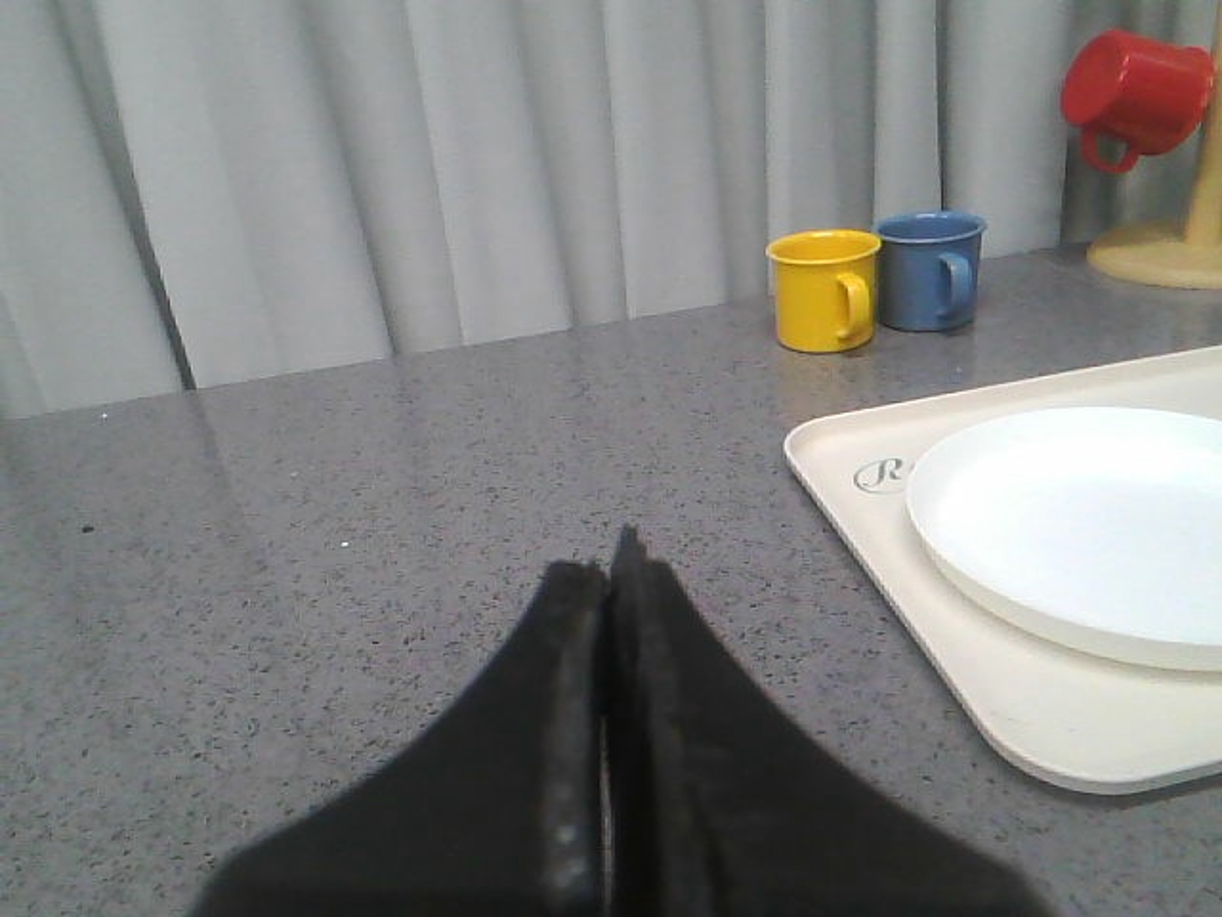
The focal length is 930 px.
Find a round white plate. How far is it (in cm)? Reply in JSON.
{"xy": [1072, 516], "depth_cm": 42.3}
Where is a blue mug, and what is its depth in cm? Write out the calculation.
Location: (930, 249)
Edge pixels: (881, 270), (976, 270)
Size in the image = 976 - 881 = 95 px
Actual size ≈ 6.2 cm
Depth = focal length · actual size / size in the image = 930 · 6.2 / 95 = 60.7 cm
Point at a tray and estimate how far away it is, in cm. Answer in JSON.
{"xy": [1093, 725], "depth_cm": 31.8}
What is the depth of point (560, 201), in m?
0.734
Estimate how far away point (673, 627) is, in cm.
9.9
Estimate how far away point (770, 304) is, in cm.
75.8
